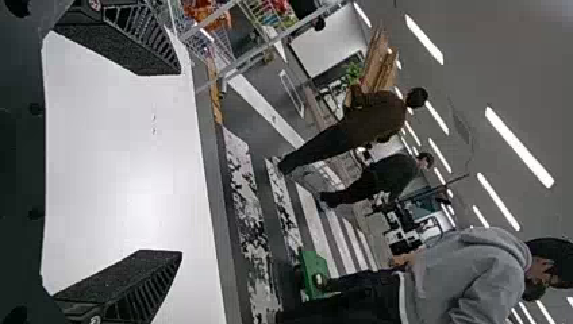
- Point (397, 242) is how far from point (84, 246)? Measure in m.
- 9.119 m or so.
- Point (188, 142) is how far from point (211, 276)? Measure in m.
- 0.304 m or so.
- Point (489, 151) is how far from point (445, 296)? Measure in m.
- 4.338 m or so.
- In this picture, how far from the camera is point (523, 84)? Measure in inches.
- The camera is 120.3 in from point (523, 84).
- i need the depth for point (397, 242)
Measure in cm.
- Depth: 852.4 cm.
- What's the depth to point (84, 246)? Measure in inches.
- Approximately 14.2 in.
